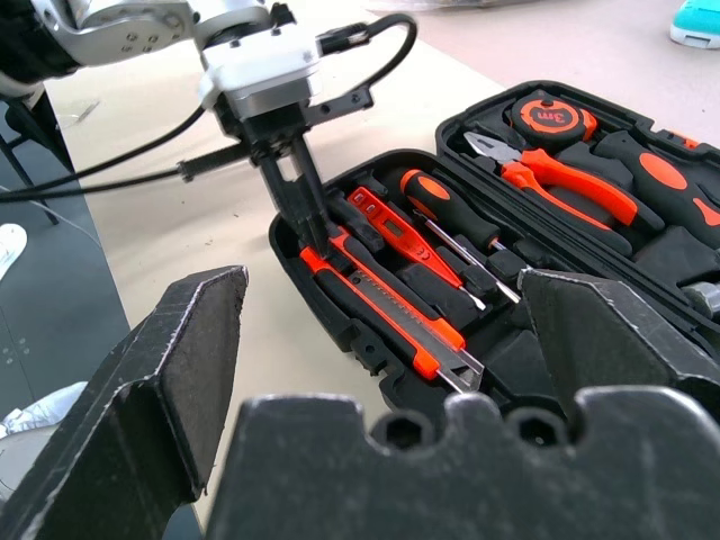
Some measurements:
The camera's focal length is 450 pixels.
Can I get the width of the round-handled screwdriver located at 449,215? approximately 2.2 cm
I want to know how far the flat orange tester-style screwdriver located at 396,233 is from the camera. approximately 29.2 cm
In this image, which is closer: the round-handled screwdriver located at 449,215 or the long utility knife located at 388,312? the long utility knife
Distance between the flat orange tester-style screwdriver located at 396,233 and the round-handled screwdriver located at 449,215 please approximately 3.8 cm
